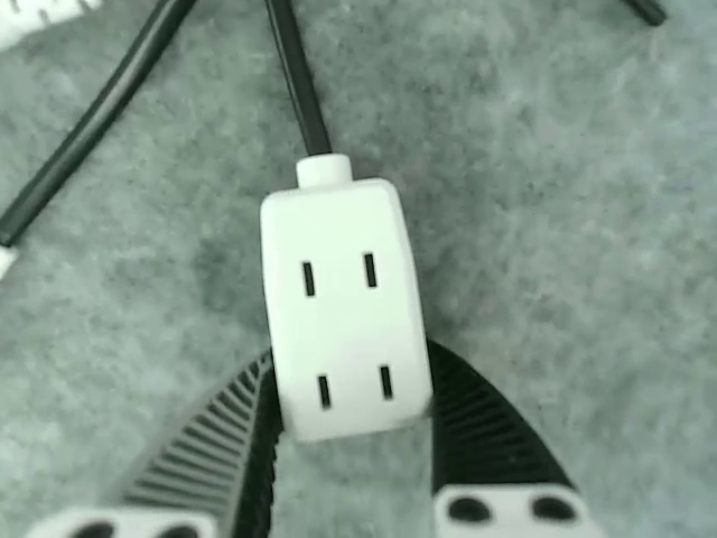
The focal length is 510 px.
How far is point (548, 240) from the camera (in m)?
0.130
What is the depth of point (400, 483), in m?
0.141
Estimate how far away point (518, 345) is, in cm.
13.8
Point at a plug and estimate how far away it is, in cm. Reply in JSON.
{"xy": [344, 316], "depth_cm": 10.0}
